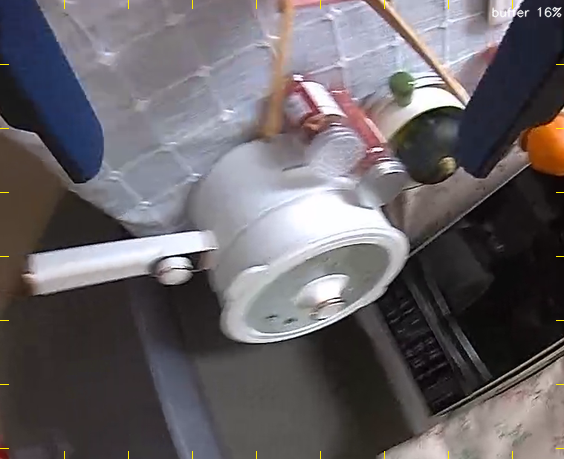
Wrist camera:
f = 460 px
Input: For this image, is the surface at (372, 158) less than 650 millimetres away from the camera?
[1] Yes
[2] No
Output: 1
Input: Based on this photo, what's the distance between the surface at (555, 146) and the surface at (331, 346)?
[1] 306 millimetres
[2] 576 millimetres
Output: 2
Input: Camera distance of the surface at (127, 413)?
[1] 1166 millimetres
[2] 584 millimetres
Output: 2
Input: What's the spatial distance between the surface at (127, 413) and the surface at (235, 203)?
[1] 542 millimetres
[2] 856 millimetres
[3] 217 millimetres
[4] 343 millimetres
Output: 4
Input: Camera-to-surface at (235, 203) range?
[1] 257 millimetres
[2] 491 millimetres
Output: 2
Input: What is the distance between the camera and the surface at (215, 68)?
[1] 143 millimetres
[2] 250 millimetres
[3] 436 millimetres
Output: 3
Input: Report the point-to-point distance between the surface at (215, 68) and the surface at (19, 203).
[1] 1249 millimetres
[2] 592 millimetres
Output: 2
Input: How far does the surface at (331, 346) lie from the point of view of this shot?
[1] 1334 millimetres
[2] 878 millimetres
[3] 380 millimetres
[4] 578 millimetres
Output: 2
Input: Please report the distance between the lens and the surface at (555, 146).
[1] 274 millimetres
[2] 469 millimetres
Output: 2
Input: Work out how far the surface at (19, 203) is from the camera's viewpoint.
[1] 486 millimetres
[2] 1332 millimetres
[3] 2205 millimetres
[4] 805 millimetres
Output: 4
